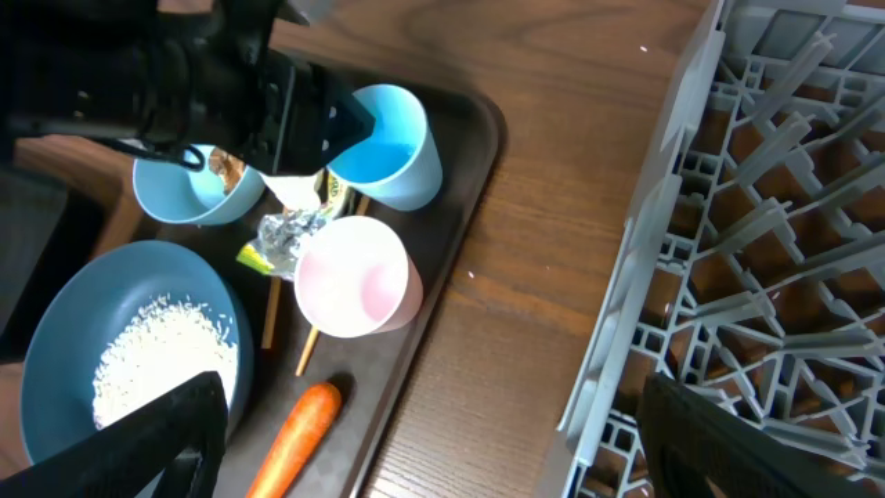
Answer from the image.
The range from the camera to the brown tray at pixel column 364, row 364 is 35.3 centimetres.
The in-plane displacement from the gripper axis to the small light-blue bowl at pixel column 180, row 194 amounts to 24.6 centimetres left and 5.9 centimetres down.
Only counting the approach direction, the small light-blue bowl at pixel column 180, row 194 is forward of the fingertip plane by 33.1 centimetres.
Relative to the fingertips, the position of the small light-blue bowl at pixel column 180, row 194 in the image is higher.
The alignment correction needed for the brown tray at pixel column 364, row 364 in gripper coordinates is 6.0 centimetres left and 16.0 centimetres down.
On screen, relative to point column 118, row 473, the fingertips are higher.
